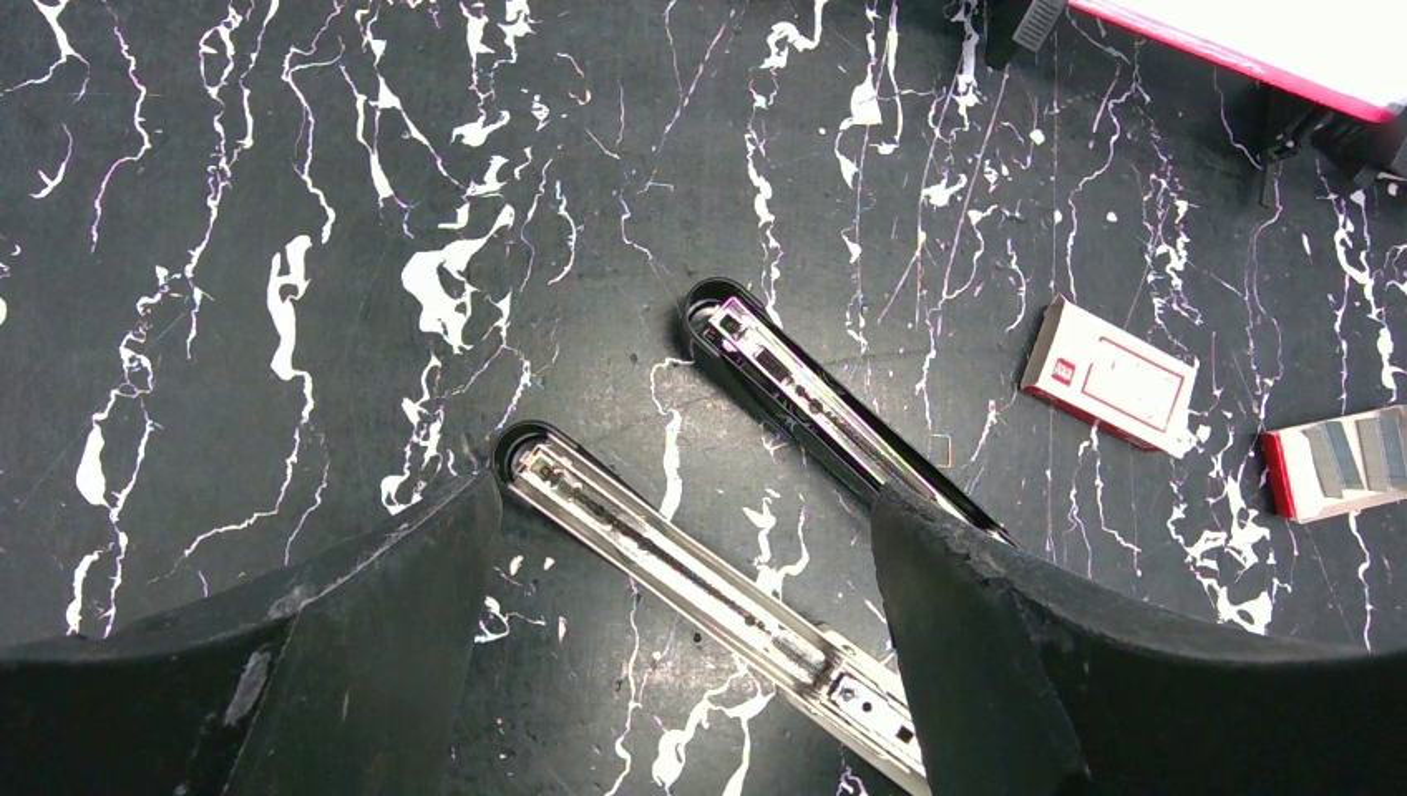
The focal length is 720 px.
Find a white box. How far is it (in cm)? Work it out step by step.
Position in the image: (1100, 373)
Edge pixels: (1038, 341), (1186, 415)
Apparent span = sqrt((1186 - 1038)**2 + (415 - 341)**2) = 165 px
Actual span ~ 7.2 cm
Depth = focal length * actual span / apparent span = 720 * 7.2 / 165 = 31.4 cm
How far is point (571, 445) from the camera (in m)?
0.245
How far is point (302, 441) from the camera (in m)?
0.254
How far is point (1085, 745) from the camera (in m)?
0.067
